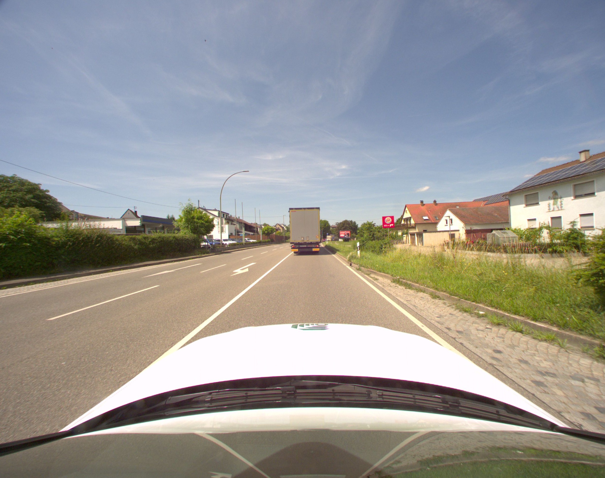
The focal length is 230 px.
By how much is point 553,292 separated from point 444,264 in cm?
382

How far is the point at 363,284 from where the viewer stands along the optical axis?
7.19m

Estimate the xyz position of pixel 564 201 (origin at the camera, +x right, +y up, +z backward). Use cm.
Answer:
(2487, 347, -2183)

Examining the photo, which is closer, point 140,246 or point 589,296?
point 589,296

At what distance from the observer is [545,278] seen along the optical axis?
4.65 m

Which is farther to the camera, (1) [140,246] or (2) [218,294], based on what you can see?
(1) [140,246]

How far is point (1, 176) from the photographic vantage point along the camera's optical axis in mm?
34225

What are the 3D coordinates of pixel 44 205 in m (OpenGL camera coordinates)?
(-42.93, 5.16, -37.03)

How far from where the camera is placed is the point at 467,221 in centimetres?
3688

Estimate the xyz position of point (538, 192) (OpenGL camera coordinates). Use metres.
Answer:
(25.15, 4.86, -24.57)

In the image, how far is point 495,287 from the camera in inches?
204

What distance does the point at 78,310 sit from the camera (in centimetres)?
502

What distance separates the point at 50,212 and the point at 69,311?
4895cm

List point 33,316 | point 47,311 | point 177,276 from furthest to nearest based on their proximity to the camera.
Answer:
point 177,276, point 47,311, point 33,316

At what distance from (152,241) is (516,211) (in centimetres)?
3795

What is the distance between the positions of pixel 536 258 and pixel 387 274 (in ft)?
13.0

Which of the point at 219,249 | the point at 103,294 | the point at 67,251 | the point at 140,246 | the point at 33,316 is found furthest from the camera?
the point at 219,249

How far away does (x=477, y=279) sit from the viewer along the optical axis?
5.87 m

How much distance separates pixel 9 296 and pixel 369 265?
11.9 metres

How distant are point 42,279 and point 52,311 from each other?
660 cm

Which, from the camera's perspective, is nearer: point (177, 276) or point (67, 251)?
point (177, 276)

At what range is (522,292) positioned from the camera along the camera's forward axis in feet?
15.1

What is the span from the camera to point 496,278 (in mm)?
5366
